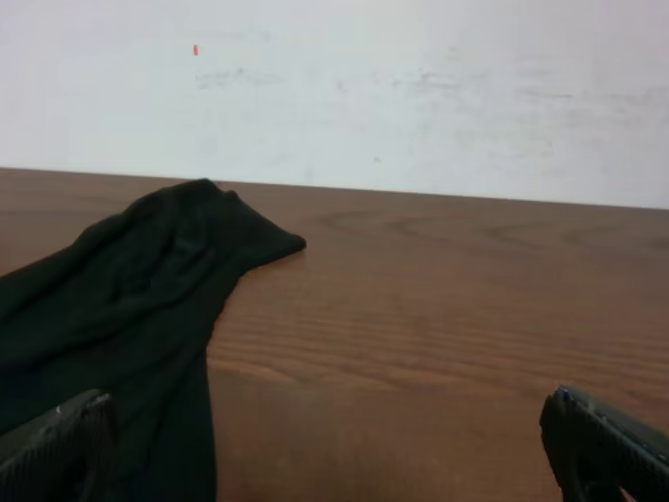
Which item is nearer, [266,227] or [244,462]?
[244,462]

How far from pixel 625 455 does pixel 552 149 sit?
0.589 metres

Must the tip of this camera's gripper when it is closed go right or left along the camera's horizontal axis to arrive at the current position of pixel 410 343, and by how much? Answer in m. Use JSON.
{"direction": "right", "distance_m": 0.062}

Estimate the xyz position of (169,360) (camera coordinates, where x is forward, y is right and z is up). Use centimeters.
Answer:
(31.8, -11.7, -7.7)

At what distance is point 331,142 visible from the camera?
59.2 cm

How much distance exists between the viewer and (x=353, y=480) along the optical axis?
0.846 feet

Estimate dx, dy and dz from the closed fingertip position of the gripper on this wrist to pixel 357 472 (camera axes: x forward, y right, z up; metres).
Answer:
(0.168, 0.015, -0.095)

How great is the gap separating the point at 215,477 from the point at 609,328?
0.341 metres

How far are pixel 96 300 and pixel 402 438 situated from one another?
261mm

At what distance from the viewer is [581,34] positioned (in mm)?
517

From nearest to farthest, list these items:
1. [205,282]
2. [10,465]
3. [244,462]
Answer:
1. [10,465]
2. [244,462]
3. [205,282]

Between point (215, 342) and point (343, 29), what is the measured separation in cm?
38.6

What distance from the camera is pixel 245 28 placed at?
20.77 inches

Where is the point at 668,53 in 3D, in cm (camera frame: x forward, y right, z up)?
(52.4, 38.9, 23.0)

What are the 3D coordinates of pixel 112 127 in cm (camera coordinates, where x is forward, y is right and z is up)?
(59.1, -29.3, 16.2)

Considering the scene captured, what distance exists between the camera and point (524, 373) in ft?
1.114

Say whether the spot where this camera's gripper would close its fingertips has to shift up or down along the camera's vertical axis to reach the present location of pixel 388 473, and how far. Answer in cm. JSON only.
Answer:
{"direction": "down", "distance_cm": 9.6}

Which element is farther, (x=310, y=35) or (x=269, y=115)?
(x=269, y=115)

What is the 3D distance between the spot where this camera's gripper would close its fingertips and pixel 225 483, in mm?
193

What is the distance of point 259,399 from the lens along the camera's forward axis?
0.999 ft

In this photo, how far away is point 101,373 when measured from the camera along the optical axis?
0.966 ft

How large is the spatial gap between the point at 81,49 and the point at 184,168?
18.2cm

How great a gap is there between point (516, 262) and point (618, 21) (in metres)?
0.304

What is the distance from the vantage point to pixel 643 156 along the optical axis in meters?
0.585

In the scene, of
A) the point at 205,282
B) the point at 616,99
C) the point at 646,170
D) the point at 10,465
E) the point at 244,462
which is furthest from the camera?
the point at 646,170

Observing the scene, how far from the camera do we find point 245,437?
27.8cm

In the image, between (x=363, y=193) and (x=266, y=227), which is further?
(x=363, y=193)
